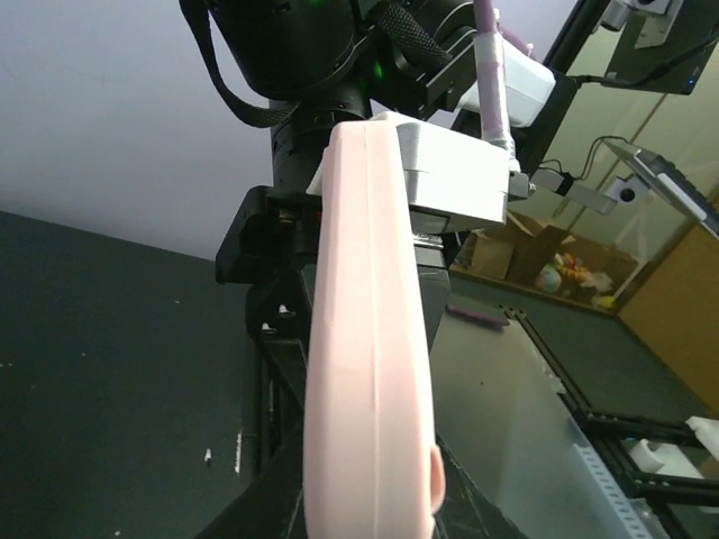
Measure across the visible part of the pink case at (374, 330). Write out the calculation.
Physical size ≈ 1.9 cm
Endpoints: (311, 330), (424, 330)
Size in the image = 424 - 311 = 113 px
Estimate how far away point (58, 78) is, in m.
0.57
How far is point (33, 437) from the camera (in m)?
0.37
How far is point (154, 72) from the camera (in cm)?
58.5
